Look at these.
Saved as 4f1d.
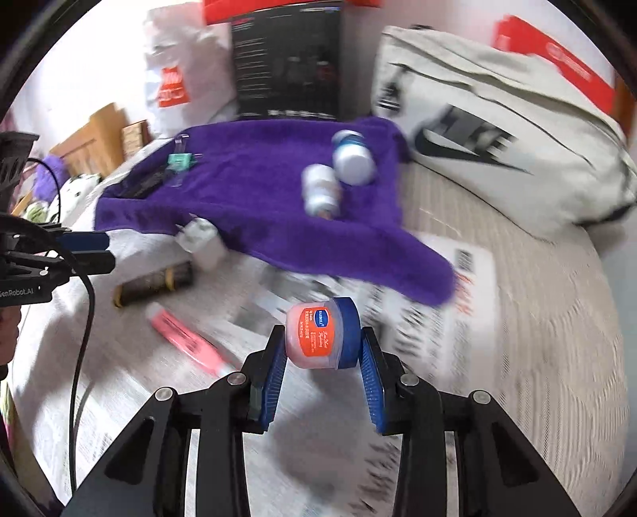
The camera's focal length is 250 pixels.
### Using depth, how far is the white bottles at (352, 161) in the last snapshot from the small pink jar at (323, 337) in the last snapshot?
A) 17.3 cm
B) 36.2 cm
A)

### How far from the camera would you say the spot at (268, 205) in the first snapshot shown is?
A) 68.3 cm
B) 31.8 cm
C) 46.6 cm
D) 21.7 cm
D)

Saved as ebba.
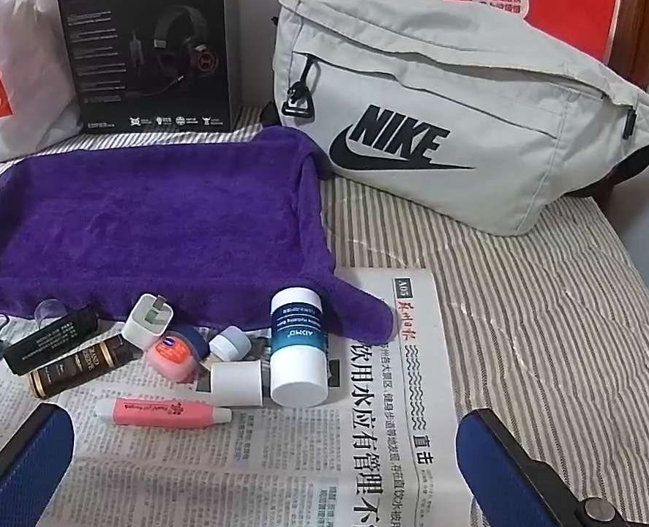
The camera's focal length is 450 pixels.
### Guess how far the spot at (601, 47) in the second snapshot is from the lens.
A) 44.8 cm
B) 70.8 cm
A)

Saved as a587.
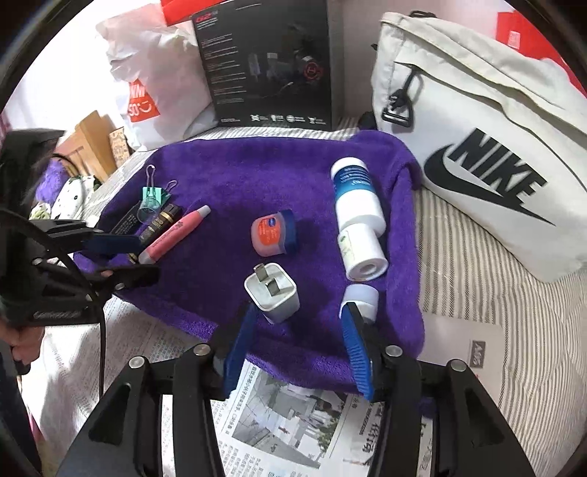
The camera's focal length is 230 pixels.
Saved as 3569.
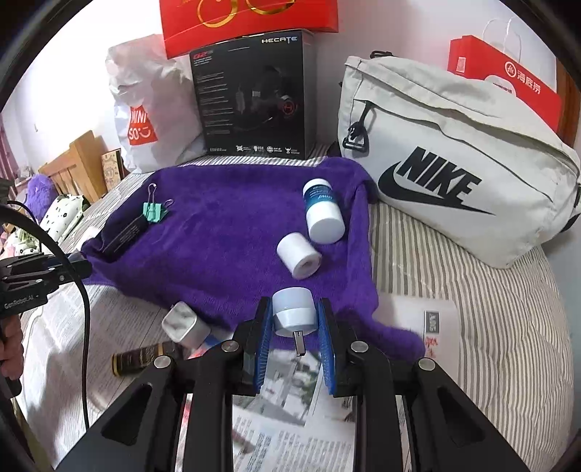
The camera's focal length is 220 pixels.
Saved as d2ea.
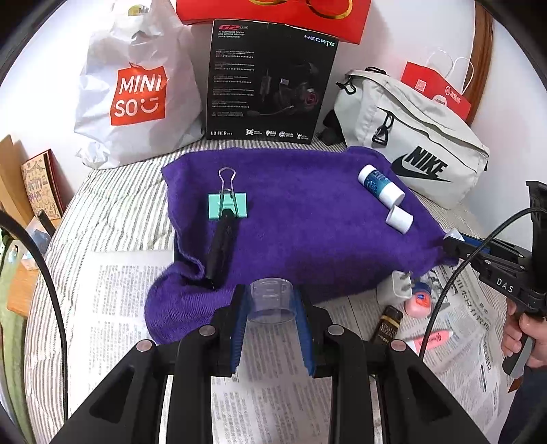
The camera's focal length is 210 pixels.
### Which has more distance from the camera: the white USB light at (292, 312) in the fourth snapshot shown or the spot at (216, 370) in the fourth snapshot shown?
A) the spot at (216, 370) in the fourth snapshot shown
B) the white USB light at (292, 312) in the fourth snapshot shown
B)

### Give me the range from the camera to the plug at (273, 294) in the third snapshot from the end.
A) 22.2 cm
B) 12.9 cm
B)

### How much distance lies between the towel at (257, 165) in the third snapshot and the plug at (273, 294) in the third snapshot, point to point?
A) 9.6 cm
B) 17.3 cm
B)

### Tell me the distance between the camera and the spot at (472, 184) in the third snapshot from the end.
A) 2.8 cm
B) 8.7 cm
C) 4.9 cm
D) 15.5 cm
D)

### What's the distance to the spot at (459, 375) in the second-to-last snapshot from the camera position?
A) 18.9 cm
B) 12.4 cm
B)

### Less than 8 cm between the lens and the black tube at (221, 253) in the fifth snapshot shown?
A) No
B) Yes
A)

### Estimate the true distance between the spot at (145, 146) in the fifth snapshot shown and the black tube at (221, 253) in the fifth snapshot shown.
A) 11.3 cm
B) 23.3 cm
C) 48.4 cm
B)

